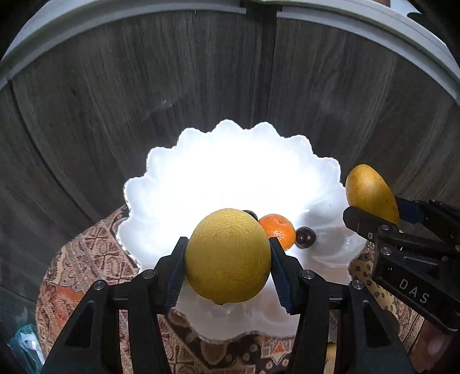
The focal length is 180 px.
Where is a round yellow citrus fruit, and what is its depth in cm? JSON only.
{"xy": [226, 255], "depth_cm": 8.5}
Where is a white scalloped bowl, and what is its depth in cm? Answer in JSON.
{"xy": [201, 178], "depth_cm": 24.6}
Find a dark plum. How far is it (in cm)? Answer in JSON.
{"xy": [306, 237], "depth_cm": 19.3}
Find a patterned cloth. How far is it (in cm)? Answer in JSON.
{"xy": [95, 253], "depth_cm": 19.2}
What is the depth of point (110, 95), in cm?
17.9
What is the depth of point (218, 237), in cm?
9.0
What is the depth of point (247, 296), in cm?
8.5
